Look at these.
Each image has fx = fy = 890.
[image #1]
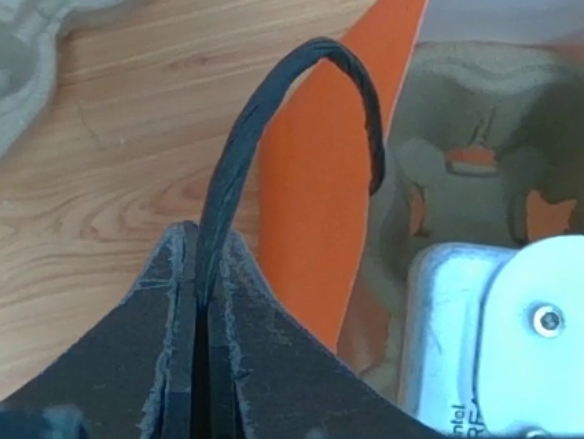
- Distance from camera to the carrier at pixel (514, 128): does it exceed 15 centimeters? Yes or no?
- yes
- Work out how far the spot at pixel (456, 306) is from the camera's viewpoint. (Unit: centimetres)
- ~15.4 centimeters
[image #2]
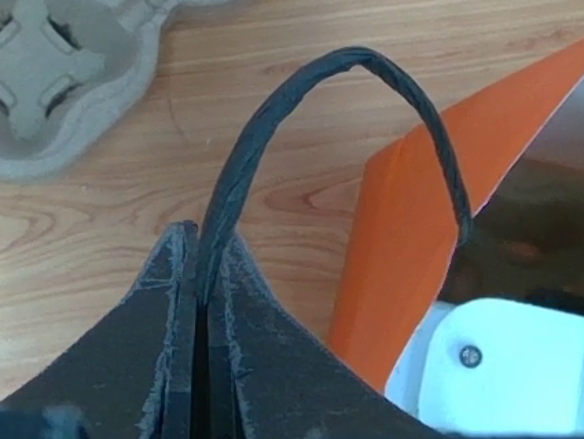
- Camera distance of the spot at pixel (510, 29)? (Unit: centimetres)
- ~48.5 centimeters
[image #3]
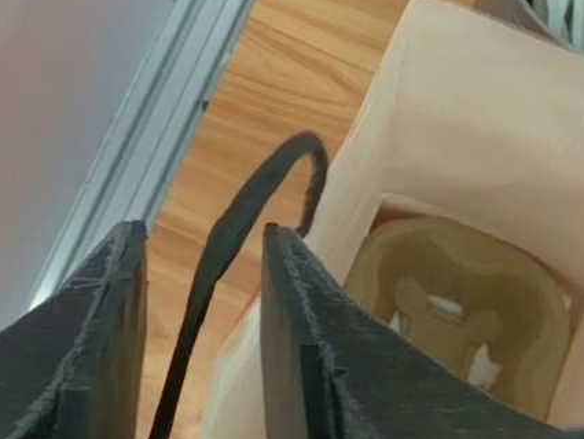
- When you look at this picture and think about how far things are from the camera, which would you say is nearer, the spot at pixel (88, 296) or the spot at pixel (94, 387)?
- the spot at pixel (94, 387)
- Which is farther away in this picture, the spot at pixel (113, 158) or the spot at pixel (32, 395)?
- the spot at pixel (113, 158)
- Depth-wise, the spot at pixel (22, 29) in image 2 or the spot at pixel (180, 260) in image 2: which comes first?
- the spot at pixel (180, 260) in image 2
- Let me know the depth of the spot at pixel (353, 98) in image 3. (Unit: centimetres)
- ~50.9 centimeters
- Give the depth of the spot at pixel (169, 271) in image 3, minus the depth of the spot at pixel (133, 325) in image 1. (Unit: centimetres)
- 39.1 centimeters
